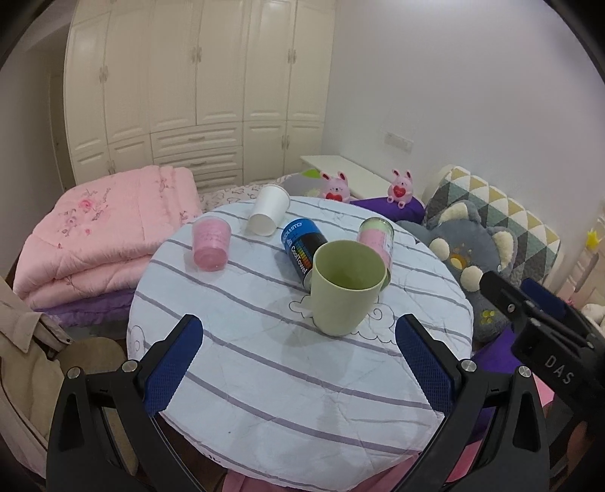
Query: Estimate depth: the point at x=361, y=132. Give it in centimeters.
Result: Around 158.6cm.
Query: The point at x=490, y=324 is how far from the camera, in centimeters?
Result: The point at x=490, y=324 sits about 52.8cm away.
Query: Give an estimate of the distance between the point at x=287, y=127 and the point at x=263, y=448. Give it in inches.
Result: roughly 84.4in
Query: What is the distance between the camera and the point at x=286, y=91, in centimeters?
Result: I'd estimate 167.0cm.
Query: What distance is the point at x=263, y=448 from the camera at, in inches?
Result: The point at x=263, y=448 sits about 6.1in away.
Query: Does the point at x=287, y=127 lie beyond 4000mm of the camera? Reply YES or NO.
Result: NO
